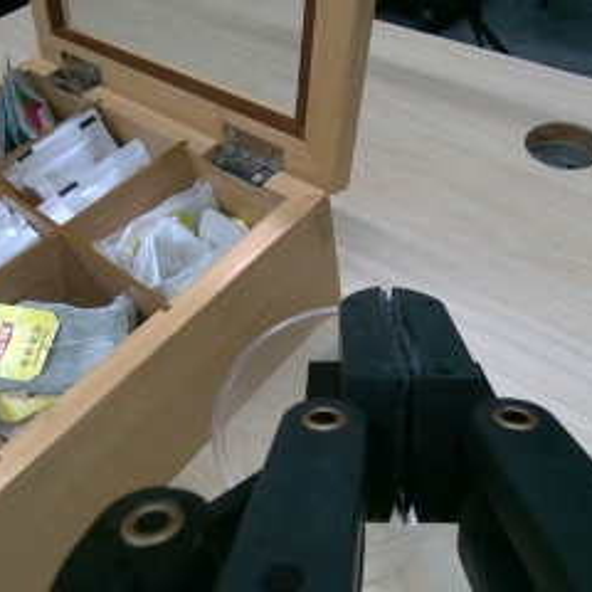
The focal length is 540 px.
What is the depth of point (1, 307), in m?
0.208
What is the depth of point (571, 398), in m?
0.237
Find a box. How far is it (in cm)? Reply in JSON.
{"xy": [109, 442], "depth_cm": 18.6}
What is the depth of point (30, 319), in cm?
20.7
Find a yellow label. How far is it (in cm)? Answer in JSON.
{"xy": [11, 336], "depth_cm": 20.4}
